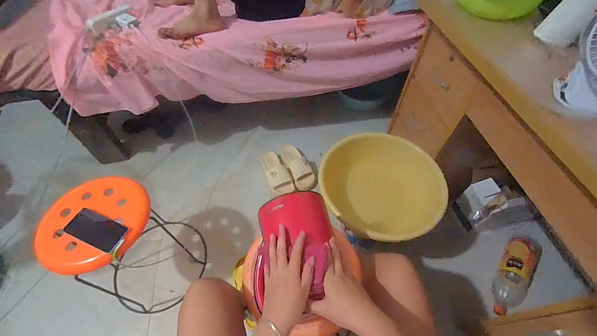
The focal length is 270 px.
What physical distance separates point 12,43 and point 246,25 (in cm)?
77.3

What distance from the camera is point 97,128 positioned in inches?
49.51

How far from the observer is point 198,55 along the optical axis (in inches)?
39.45

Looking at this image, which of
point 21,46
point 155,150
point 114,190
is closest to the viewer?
point 114,190

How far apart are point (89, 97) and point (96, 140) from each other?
375 mm

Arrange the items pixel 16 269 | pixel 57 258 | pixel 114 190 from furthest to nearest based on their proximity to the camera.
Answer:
pixel 16 269
pixel 114 190
pixel 57 258

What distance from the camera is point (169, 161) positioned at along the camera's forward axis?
1.324 meters

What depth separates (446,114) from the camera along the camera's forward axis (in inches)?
32.51

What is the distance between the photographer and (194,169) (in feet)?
4.341

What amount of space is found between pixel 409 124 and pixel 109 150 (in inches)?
55.01

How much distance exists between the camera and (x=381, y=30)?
3.339 ft

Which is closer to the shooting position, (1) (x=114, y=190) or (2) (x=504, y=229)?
(1) (x=114, y=190)

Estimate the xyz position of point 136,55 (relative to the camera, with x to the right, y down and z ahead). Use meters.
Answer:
(-0.580, -0.402, 0.952)

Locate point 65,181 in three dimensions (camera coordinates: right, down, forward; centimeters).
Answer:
(-107.2, 6.1, 122.0)

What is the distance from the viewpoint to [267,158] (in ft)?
4.229

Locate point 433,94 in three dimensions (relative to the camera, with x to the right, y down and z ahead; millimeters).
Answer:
(449, -246, 885)

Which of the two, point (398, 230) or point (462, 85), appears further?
point (398, 230)

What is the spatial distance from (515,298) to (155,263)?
135.7cm

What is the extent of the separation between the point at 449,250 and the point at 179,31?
132.7cm

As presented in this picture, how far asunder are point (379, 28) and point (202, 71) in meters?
0.705

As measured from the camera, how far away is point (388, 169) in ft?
3.012

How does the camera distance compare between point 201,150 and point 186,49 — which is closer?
point 186,49

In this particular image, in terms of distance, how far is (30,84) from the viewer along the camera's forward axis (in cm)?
91.8
